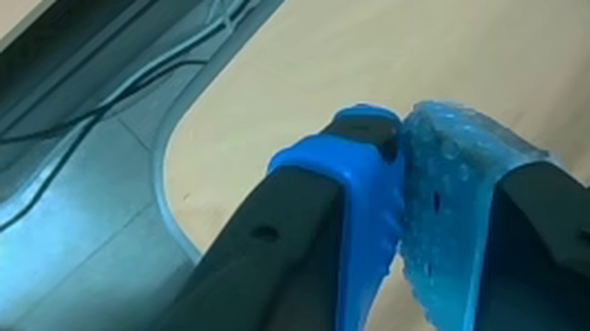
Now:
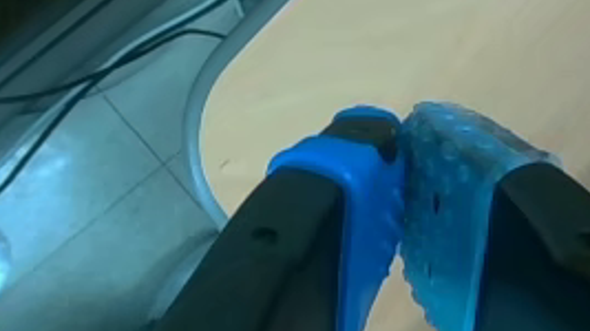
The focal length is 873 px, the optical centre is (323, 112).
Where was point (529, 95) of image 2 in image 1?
hidden
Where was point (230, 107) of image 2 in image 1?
[188, 150]
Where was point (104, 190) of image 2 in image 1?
[122, 206]
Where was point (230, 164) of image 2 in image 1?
[192, 196]
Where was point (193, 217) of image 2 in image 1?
hidden
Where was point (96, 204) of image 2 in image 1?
[115, 219]
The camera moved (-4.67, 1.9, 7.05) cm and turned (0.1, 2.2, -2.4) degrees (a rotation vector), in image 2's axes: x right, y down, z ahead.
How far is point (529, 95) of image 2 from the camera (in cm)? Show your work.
Match in image 1: hidden, so can't triangulate
Depth ≈ 36.7 cm
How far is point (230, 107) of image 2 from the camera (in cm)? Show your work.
Match in image 1: (188, 150)
Lens distortion: small
Without the rotation = (188, 150) rotated by (-0.1, -2.2, 2.4) degrees = (152, 145)
Parallax in x = 152 − 230 = -78 px
Pixels from centre = 152 − 323 = -171 px
Depth = (focal length × move right − pixels from centre × move ahead) ÷ parallax = (873 × (-4.67) − (-171) × 7.05) ÷ (-78) = (-4076.91 − (-1205.55)) ÷ (-78) = -2871.36 ÷ (-78) = 36.8 cm
